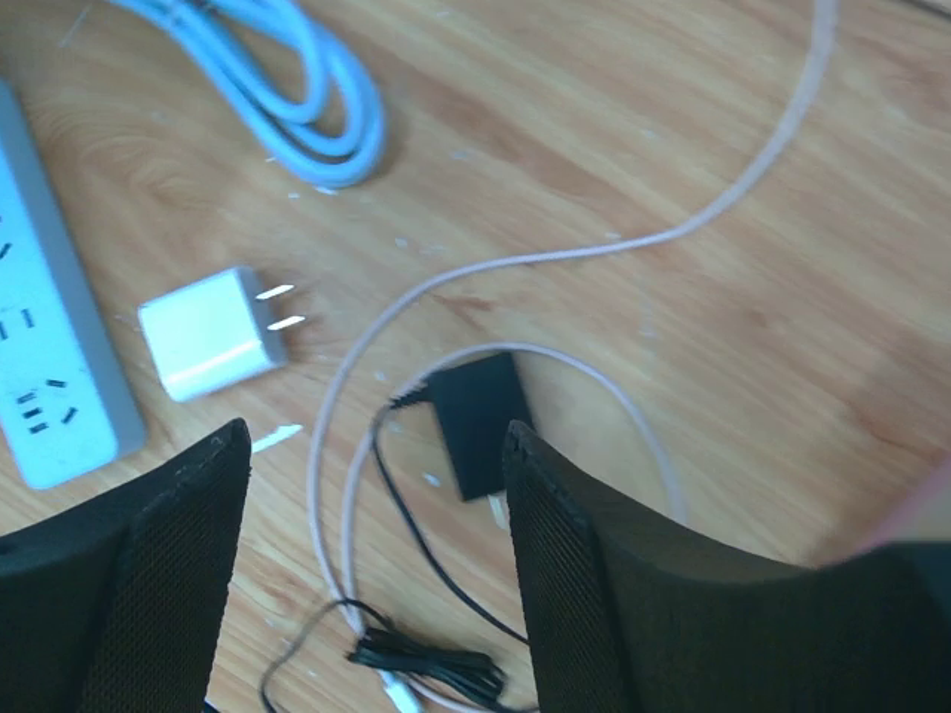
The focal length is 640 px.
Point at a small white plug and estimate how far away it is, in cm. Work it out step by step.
Pixel: (208, 333)
Edge pixels: (150, 357), (274, 310)
Span in pixels = √((274 - 150)² + (357 - 310)²) = 133 px
True span ≈ 5.0 cm
Depth = focal length × true span / span in pixels = 640 × 5.0 / 133 = 24.1 cm
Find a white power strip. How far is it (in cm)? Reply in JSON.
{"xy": [12, 268], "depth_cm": 24.9}
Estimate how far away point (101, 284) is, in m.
0.273
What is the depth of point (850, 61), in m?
0.235
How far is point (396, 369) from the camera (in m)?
0.259
